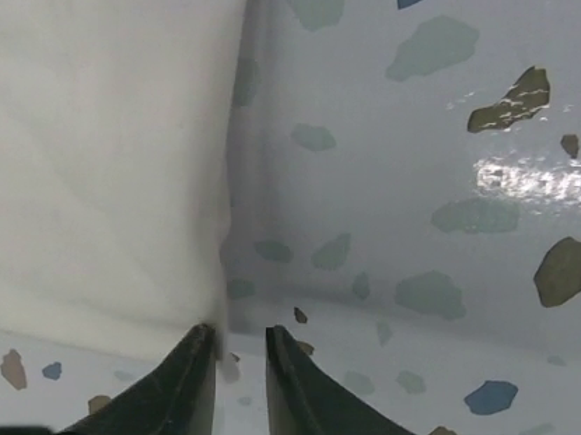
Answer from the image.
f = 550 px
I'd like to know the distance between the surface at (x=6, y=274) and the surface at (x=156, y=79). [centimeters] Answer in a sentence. The distance of the surface at (x=6, y=274) from the surface at (x=156, y=79) is about 8.8 centimeters.
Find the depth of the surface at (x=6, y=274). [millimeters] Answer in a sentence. In camera coordinates, the surface at (x=6, y=274) has a depth of 172 millimeters.
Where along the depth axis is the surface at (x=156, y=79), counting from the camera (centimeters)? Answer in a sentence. Seen from the camera, the surface at (x=156, y=79) lies at a depth of 13.5 centimeters.
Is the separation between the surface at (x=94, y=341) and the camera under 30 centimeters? Yes.
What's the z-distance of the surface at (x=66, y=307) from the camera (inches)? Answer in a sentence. The surface at (x=66, y=307) is at a depth of 6.7 inches.
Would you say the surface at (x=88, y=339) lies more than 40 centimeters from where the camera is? No.
